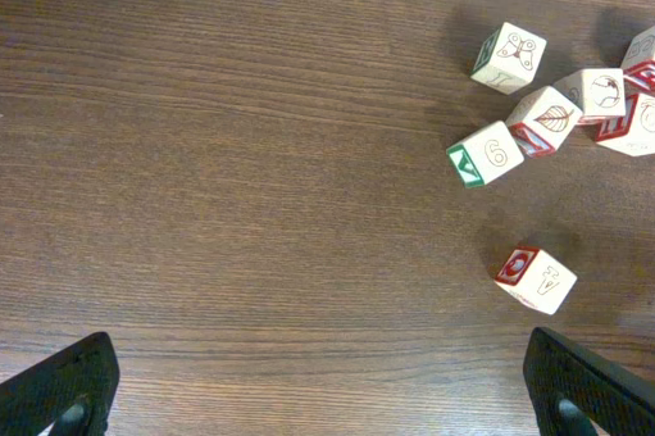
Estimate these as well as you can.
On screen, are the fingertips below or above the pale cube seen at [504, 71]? below
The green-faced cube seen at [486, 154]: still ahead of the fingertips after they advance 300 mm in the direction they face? no
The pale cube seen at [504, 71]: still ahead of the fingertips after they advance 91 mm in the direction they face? yes
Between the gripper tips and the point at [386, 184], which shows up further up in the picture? the point at [386, 184]
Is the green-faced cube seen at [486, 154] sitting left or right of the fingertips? right
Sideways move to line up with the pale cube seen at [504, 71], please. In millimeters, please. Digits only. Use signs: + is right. 114
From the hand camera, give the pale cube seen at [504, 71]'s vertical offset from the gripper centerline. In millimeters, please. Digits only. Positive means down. -34
